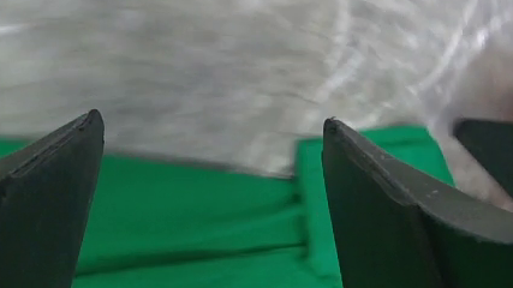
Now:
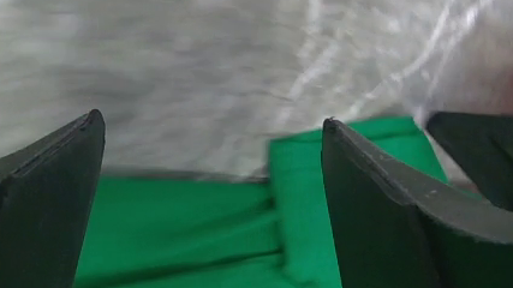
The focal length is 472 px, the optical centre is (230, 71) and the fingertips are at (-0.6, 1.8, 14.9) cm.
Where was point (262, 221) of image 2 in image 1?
[288, 214]
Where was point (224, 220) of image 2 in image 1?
[254, 210]
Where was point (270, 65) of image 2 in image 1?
[301, 69]
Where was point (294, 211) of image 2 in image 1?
[318, 207]
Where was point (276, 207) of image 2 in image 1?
[302, 202]
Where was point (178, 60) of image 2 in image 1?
[221, 59]
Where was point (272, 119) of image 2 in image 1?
[300, 120]
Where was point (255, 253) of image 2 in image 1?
[280, 244]
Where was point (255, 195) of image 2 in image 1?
[281, 189]
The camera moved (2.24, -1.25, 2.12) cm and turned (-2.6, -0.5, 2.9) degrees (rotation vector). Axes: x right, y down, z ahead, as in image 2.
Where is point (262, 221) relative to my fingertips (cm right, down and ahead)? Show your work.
Match in image 1: (288, 214)
Lens distortion: small
Without the rotation = (288, 214) rotated by (2.6, 0.5, -2.9) degrees = (298, 188)
Shift in x = 298 - 262 = 36 px
Pixels from centre = 298 - 230 = 68 px
Depth = (focal length * move right - pixels from centre * move ahead) / shift = (472 * 2.24 - 68 * 2.12) / 36 = (1057.28 - 144.16) / 36 = 913.12 / 36 = 25.4 cm
Right of the camera = (x - centre x) * depth / focal length = (262 - 230) * 25.4 / 472 = 1.7 cm
Down from the camera = (y - centre y) * depth / focal length = (221 - 71) * 25.4 / 472 = 8.1 cm
From the fingertips = (right, down, depth) - fingertips = (1.7, 8.1, 25.4) - (-0.6, 1.8, 14.9) = (2.3, 6.3, 10.5) cm
Between the fingers? no
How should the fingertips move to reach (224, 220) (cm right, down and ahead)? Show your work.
Match in image 1: (254, 210)
Lens distortion: small
Without the rotation = (254, 210) rotated by (2.6, 0.5, -2.9) degrees = (264, 186)
Shift in x = 264 - 224 = 40 px
Pixels from centre = 264 - 230 = 34 px
Depth = (focal length * move right - pixels from centre * move ahead) / shift = (472 * 2.24 - 34 * 2.12) / 40 = (1057.28 - 72.08) / 40 = 985.2 / 40 = 24.6 cm
Right of the camera = (x - centre x) * depth / focal length = (224 - 230) * 24.6 / 472 = -0.3 cm
Down from the camera = (y - centre y) * depth / focal length = (220 - 71) * 24.6 / 472 = 7.8 cm
From the fingertips = (right, down, depth) - fingertips = (-0.3, 7.8, 24.6) - (-0.6, 1.8, 14.9) = (0.3, 6.0, 9.7) cm
Between the fingers? no
